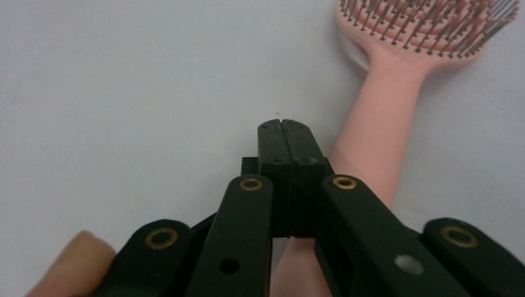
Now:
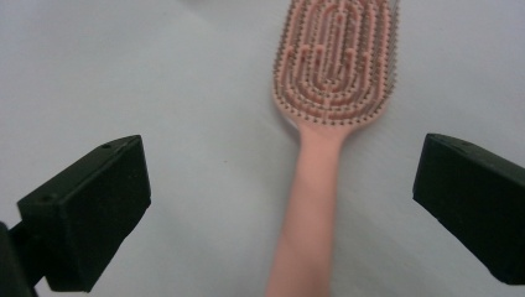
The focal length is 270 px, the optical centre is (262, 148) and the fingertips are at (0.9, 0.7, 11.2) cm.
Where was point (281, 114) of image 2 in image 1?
[344, 46]
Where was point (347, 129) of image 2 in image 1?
[435, 61]
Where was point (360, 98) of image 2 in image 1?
[456, 31]
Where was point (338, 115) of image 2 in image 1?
[425, 44]
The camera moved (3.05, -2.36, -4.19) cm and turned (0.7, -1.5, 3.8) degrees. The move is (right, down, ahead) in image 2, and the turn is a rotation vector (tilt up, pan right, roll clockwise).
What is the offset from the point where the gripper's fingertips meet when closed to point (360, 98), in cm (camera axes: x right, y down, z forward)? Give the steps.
Same point in image 1: (456, 31)
Lens distortion: small
Corrected for the turn = (456, 31) rotated by (-0.7, 1.5, -3.8) degrees = (458, 20)
Disparity in x = 458 − 360 = 98 px
Pixels from centre = 458 − 262 = 196 px
Depth = (focal length × move right − pixels from centre × move ahead) / disparity = (270 × 3.05 − 196 × (-4.19)) / 98 = (823.5 − (-821.24)) / 98 = 1644.74 / 98 = 16.8 cm
Right of the camera = (x − centre x) × depth / focal length = (360 − 262) × 16.8 / 270 = 6.1 cm
Down from the camera = (y − centre y) × depth / focal length = (98 − 148) × 16.8 / 270 = -3.1 cm
From the fingertips = (right, down, depth) − fingertips = (6.1, -3.1, 16.8) − (0.9, 0.7, 11.2) = (5.2, -3.8, 5.6) cm
If I closed now, would that point be between the fingertips? no
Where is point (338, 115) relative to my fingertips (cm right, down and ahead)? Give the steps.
Same point in image 1: (425, 44)
Lens distortion: small
Corrected for the turn = (425, 44) rotated by (-0.7, 1.5, -3.8) degrees = (427, 35)
Disparity in x = 427 − 338 = 89 px
Pixels from centre = 427 − 262 = 165 px
Depth = (focal length × move right − pixels from centre × move ahead) / disparity = (270 × 3.05 − 165 × (-4.19)) / 89 = (823.5 − (-691.35)) / 89 = 1514.85 / 89 = 17.0 cm
Right of the camera = (x − centre x) × depth / focal length = (338 − 262) × 17.0 / 270 = 4.8 cm
Down from the camera = (y − centre y) × depth / focal length = (115 − 148) × 17.0 / 270 = -2.1 cm
From the fingertips = (right, down, depth) − fingertips = (4.8, -2.1, 17.0) − (0.9, 0.7, 11.2) = (3.9, -2.8, 5.8) cm
If I closed now, would that point be between the fingertips? no
